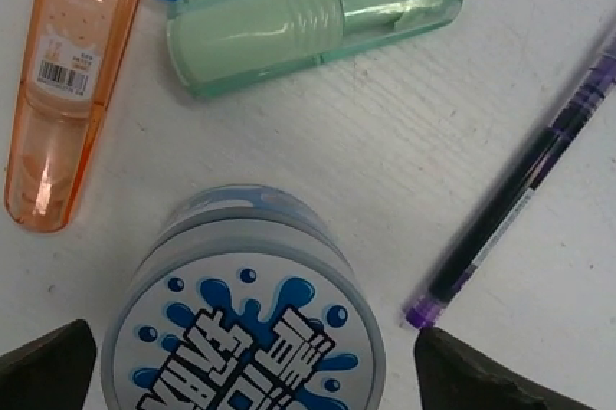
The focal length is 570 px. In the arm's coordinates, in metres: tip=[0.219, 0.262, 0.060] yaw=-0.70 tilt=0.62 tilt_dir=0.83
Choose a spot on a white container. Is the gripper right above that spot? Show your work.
White container: pixel (242, 361)
Where the gripper would land: (253, 340)
Gap right in the image ≈ -0.002 m
Gap up in the image ≈ 0.004 m
Image right, in the arm's axes = (cos(yaw), sin(yaw)) = (cos(-0.70), sin(-0.70)) = (0.765, -0.644)
Image up, in the arm's axes = (-sin(yaw), cos(yaw)) = (0.644, 0.765)
Move = gap right * image right + gap up * image up = -0.002 * (0.765, -0.644) + 0.004 * (0.644, 0.765) = (0.001, 0.004) m
Goal = tip + move = (0.219, 0.262) + (0.001, 0.004) = (0.220, 0.266) m
Length of the move = sqrt(0.001^2 + 0.004^2) = 0.004 m
Lined up (within 0.02 m)? 0.004 < 0.02, so yes
